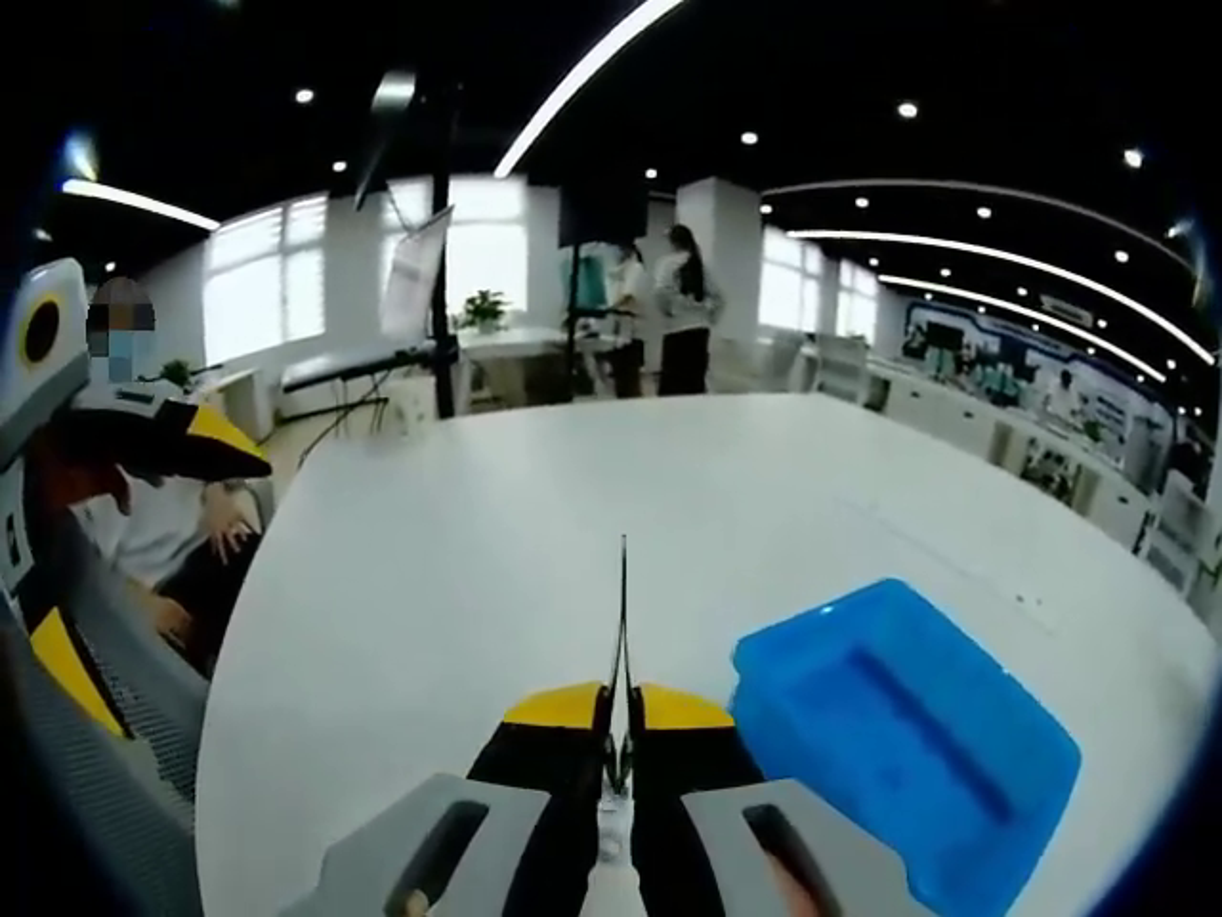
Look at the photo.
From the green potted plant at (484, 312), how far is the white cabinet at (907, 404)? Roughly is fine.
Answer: 118 inches
